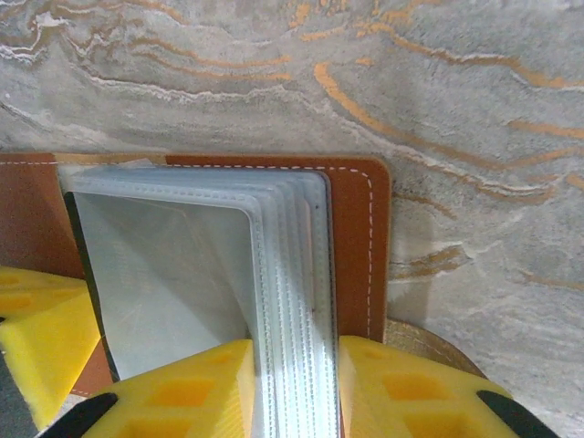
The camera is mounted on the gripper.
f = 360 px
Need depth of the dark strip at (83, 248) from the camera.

Around 10.0 cm.

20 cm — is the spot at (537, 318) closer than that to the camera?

Yes.

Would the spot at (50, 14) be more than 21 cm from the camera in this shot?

No.

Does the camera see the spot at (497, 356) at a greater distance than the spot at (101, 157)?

No.

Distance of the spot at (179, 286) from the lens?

Around 9.4 cm.

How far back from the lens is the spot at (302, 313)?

Around 8.7 cm.

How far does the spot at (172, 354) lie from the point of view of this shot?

Around 10.5 cm.

